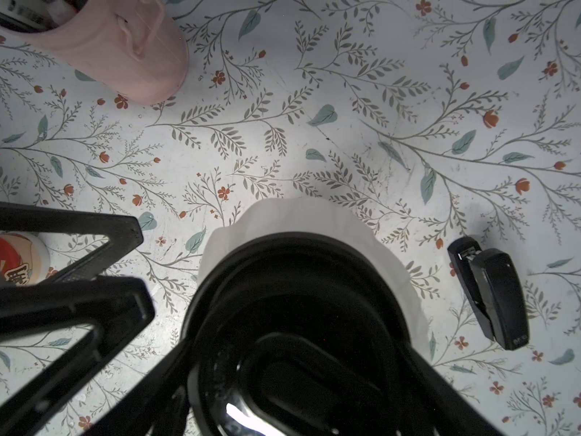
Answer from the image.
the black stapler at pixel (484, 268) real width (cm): 5
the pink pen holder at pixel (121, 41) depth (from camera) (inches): 7
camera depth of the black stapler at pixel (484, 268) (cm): 22
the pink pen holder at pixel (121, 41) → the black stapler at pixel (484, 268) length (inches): 14
